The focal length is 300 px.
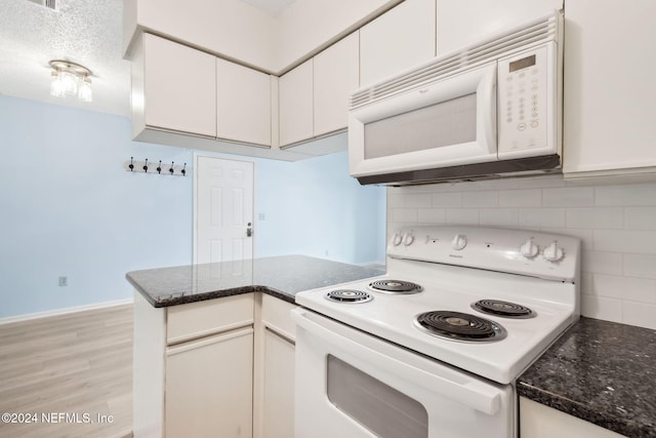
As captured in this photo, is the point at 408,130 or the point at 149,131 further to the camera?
the point at 149,131

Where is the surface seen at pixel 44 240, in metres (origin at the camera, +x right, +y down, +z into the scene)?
(-3.27, 0.25, 3.50)

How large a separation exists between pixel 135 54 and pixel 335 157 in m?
4.49

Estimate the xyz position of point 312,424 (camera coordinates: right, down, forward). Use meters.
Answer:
(-0.05, 0.71, 1.05)

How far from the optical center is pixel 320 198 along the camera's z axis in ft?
18.3

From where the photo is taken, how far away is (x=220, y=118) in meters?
1.68

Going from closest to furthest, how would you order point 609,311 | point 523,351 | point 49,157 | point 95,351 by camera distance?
point 523,351, point 609,311, point 95,351, point 49,157

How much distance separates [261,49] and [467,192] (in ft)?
4.80

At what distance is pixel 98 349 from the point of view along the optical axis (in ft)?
8.89

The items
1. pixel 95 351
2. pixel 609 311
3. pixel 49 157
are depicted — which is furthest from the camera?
pixel 49 157

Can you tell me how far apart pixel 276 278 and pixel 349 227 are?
4632mm

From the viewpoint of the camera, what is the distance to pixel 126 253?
3.92 meters

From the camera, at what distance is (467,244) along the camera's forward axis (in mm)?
1253

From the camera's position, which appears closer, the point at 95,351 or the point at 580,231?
the point at 580,231

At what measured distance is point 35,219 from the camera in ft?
11.3

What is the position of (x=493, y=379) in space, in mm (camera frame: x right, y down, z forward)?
(343, 332, 629)

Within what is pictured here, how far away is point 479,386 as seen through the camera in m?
0.63

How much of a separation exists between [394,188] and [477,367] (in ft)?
3.62

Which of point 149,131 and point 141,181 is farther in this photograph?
point 141,181

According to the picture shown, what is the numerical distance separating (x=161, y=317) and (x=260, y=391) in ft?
1.92

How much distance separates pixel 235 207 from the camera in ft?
14.8

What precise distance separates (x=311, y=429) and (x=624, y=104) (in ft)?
4.37

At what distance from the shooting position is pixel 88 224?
3.70 m
